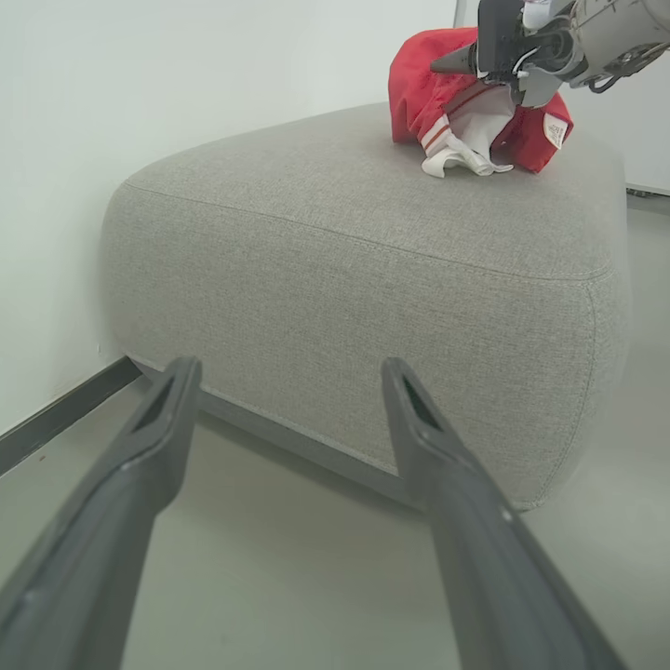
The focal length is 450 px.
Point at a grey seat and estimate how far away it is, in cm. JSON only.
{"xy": [307, 261], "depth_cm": 39.8}
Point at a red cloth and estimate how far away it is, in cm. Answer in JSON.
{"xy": [422, 89], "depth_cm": 43.6}
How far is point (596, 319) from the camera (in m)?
0.334
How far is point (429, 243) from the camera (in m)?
0.365
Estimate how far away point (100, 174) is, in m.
0.554
